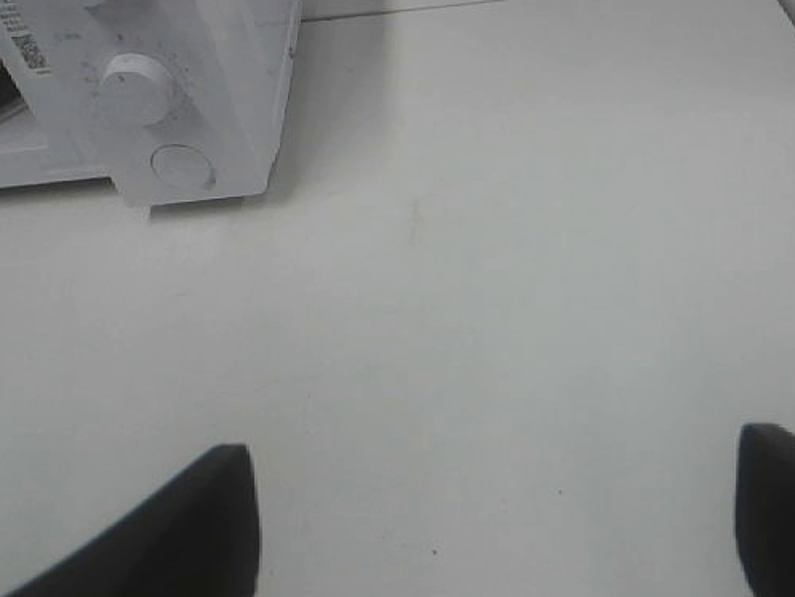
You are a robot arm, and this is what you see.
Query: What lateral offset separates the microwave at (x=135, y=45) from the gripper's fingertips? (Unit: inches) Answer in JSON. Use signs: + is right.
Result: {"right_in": -7.2}
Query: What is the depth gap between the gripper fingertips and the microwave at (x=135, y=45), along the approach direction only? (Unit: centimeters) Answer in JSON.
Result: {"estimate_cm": 36.0}
